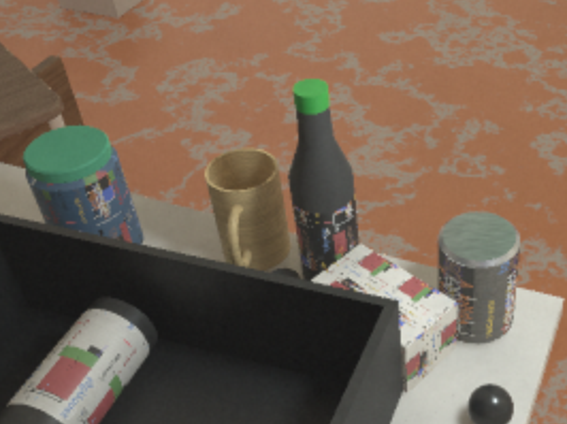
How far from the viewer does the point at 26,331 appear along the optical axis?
0.836 m

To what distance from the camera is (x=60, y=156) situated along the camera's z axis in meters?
0.823

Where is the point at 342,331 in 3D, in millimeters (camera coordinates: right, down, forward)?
(50, 101, 682)

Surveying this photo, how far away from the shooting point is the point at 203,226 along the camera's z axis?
0.929 m

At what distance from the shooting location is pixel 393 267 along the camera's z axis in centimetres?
74.9

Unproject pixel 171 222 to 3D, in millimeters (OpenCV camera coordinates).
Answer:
(-122, 12, 941)

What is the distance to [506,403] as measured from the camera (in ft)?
2.133

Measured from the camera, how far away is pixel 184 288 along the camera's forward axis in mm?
734

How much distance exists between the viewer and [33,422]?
0.666m

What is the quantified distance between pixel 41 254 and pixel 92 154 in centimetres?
10.6

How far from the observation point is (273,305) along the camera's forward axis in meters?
0.697

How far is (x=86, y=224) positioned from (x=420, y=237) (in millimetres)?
1259

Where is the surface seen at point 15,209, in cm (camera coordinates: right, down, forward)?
(-30.1, -0.2, 99.3)

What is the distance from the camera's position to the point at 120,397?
2.481 feet
